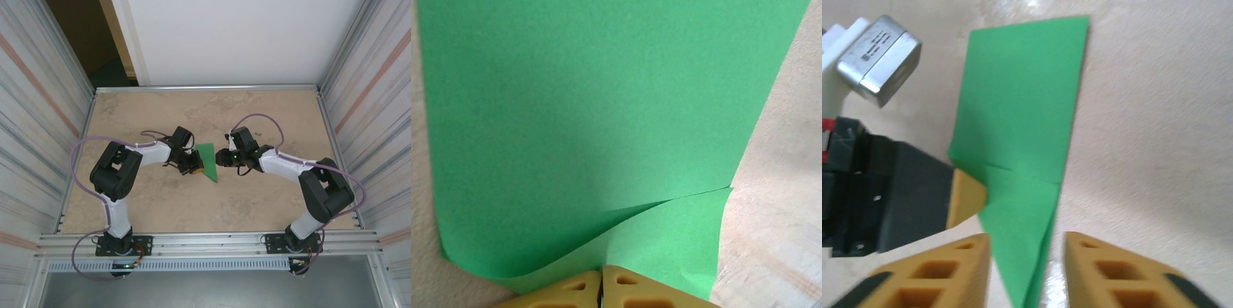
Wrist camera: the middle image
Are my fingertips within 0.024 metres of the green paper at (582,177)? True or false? False.
